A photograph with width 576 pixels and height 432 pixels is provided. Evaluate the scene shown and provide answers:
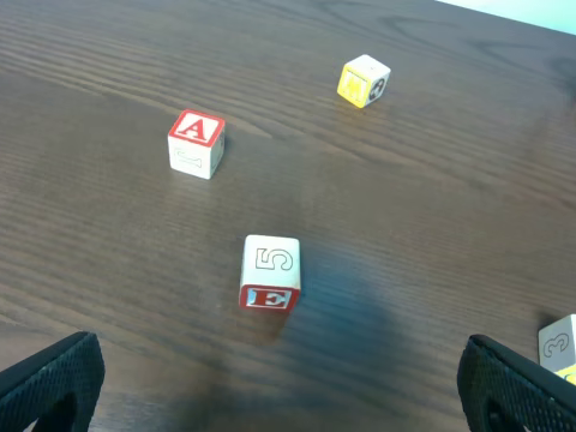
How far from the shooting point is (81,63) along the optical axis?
1.060 ft

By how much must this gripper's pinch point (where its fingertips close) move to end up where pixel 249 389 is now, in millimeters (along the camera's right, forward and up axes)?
(-16, 99, -53)

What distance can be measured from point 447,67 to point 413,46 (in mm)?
46

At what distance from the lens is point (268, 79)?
1.155ft

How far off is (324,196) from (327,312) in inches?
3.46

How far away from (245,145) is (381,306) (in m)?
0.153

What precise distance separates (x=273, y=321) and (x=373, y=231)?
9.7cm

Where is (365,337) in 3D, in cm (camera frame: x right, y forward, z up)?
(4.3, 22.1, -6.9)

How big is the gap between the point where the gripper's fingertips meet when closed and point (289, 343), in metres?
0.122

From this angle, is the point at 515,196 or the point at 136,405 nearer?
the point at 136,405

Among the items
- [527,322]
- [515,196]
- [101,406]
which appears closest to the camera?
[101,406]

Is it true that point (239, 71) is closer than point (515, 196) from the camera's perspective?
No

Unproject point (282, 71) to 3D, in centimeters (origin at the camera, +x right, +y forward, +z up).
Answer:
(-0.6, 36.4, 13.5)

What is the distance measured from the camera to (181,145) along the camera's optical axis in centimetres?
25.0

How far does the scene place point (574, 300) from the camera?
0.263 metres

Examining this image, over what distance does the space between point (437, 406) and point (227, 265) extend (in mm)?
137

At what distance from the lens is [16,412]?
65 millimetres

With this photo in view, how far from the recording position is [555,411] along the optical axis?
65 millimetres

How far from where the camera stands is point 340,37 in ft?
1.379

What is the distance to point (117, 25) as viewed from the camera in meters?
0.364

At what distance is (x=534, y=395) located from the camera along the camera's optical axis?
2.73 inches

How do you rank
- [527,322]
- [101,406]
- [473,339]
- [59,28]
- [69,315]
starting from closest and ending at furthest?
[473,339] < [101,406] < [69,315] < [527,322] < [59,28]

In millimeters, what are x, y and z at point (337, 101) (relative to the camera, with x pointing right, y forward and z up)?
(44, 351, 103)

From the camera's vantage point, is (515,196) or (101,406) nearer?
(101,406)

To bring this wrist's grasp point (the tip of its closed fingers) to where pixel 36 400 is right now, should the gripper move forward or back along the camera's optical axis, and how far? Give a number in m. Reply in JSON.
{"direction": "back", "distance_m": 0.025}

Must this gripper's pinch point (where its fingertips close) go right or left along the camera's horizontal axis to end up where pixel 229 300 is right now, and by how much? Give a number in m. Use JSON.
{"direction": "left", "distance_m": 0.030}

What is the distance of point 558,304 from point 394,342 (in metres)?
0.124
